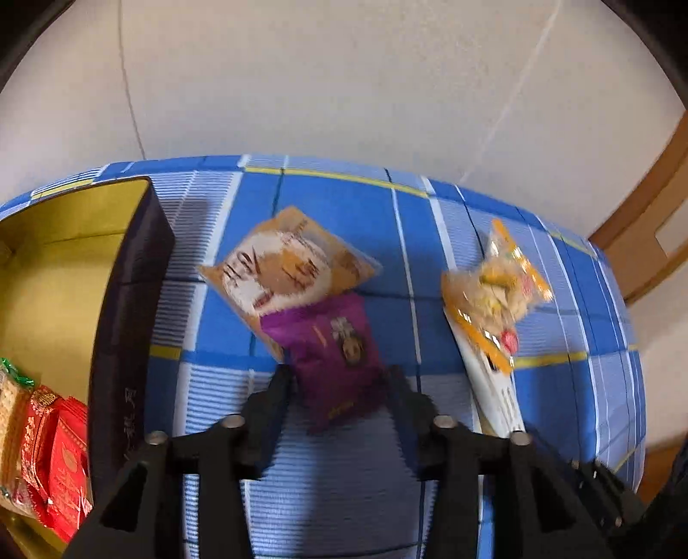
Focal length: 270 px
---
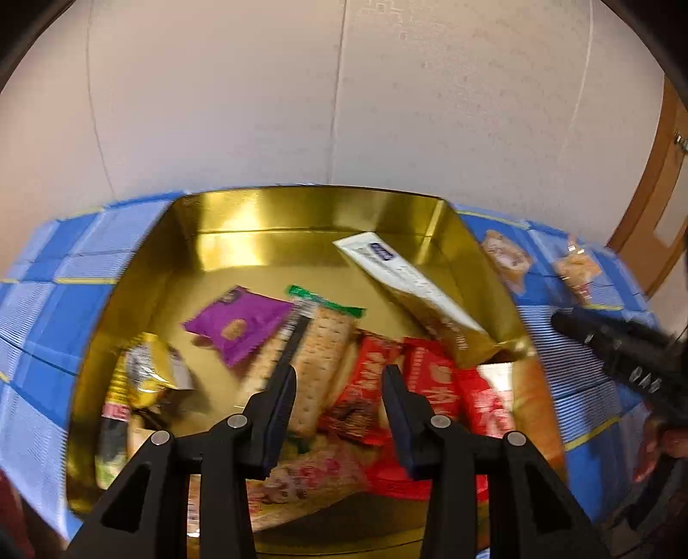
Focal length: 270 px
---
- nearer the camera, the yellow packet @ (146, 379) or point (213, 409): the yellow packet @ (146, 379)
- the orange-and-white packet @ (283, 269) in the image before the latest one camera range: 131 mm
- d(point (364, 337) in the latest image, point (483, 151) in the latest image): 352 mm
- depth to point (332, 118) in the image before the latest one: 214 mm
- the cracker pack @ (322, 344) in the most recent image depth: 158 mm
